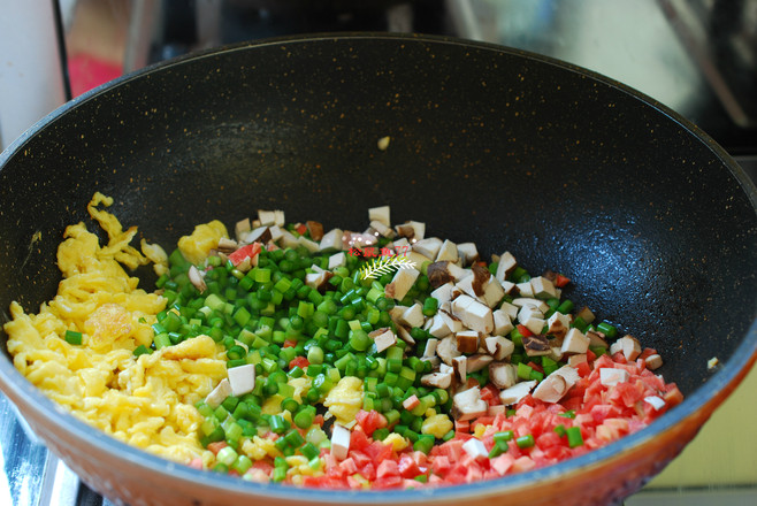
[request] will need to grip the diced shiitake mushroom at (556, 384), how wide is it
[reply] 0.010 meters, roughly.
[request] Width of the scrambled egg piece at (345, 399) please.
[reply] 0.015 meters or so.
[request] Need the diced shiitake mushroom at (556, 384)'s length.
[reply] Looks like 0.020 meters.
